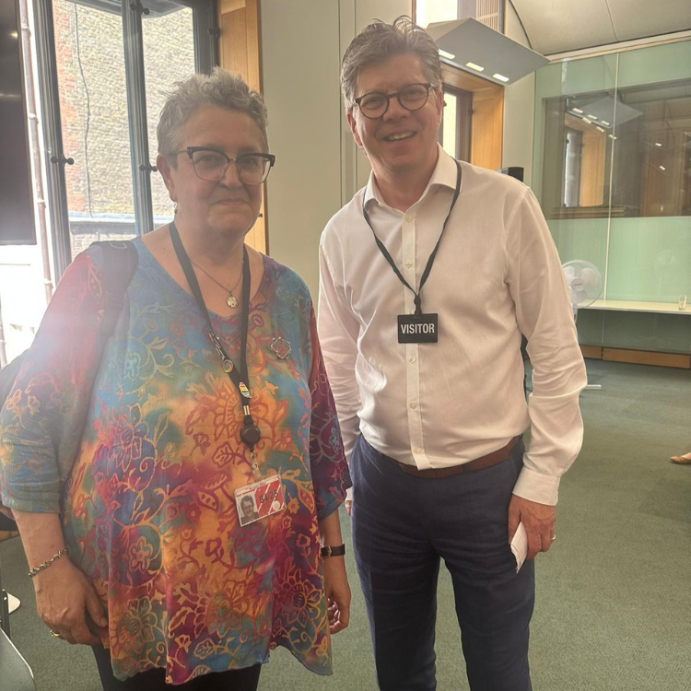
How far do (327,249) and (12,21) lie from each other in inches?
52.4

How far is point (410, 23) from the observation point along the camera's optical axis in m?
1.25

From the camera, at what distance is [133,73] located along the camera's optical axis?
335 cm

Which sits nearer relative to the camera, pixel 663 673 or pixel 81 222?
pixel 663 673

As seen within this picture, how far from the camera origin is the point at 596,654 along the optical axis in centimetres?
213

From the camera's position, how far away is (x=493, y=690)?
1.33 meters

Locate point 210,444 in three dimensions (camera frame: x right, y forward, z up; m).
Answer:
(-0.21, 0.96, -0.16)

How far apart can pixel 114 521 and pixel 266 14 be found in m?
3.66

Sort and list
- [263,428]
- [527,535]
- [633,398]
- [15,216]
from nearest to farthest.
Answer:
[263,428]
[527,535]
[15,216]
[633,398]

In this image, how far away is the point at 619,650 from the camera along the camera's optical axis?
2145 millimetres

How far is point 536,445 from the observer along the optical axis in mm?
1287

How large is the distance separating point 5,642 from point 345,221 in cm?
115

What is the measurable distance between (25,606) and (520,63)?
6.00 metres

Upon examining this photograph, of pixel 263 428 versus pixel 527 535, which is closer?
pixel 263 428

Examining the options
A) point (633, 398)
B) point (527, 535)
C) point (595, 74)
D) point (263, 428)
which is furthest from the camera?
point (595, 74)

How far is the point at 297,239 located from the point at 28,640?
2.84 m

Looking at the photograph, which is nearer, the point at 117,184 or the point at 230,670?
the point at 230,670

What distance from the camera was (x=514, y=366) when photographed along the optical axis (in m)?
1.33

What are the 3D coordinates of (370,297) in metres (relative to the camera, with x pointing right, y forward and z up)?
(0.06, 1.38, 0.11)

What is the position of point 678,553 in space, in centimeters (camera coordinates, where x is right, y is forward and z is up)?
(155, 283, -97)

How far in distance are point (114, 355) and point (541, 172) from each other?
7643 mm

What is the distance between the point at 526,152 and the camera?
755 centimetres

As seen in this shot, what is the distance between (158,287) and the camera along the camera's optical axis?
0.99 m
